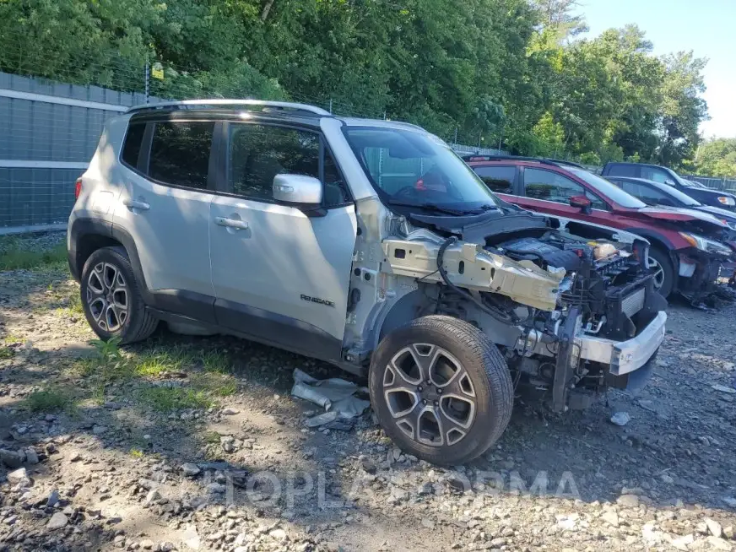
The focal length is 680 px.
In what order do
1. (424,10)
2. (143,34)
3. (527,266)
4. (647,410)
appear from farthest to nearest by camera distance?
(424,10)
(143,34)
(647,410)
(527,266)

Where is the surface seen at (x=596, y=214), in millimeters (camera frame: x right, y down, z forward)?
(3037, -814, 9070)

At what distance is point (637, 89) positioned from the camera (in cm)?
4409

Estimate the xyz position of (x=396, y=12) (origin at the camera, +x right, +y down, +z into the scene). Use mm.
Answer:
(833, -7781, 20083)

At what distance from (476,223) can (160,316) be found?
2486 millimetres

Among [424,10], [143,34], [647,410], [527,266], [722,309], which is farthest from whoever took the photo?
[424,10]

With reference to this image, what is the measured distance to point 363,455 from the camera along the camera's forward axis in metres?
4.01

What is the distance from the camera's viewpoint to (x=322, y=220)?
4268 mm

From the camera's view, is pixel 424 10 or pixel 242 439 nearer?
pixel 242 439

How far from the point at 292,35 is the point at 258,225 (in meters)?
14.5

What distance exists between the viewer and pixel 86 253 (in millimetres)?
5676

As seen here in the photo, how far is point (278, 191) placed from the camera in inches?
161

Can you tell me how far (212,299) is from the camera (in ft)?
15.8

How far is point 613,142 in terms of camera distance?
44.3 meters

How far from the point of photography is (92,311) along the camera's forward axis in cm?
559

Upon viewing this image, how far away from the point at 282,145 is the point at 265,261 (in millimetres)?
792

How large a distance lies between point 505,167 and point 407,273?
595cm

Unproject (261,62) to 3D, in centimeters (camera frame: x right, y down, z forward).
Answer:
(-265, -528, 1685)

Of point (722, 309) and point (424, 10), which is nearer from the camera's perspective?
point (722, 309)

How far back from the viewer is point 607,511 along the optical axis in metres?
3.60

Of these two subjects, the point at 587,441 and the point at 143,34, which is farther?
the point at 143,34

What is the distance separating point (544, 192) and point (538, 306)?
589 centimetres

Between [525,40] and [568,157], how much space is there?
7.91 meters
